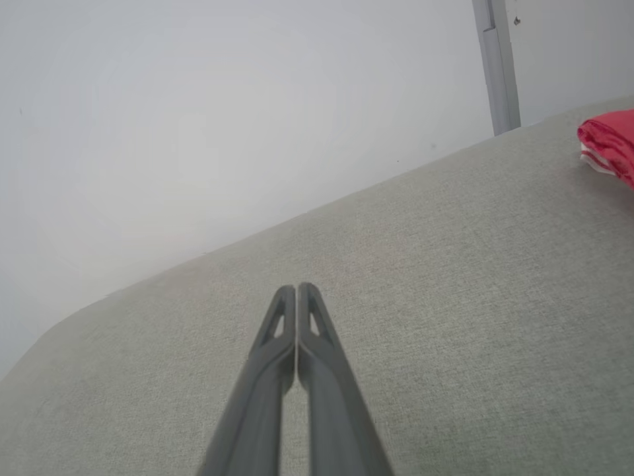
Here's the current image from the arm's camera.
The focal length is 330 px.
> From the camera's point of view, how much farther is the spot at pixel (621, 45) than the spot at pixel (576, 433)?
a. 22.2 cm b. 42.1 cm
b. 42.1 cm
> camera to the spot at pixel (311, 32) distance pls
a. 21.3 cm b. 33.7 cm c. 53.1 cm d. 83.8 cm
c. 53.1 cm
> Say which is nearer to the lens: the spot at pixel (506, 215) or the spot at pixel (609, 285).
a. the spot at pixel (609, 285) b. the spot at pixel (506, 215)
a. the spot at pixel (609, 285)
